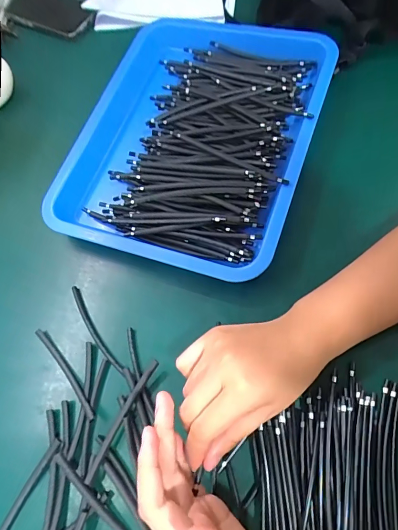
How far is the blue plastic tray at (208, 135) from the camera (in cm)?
43.7
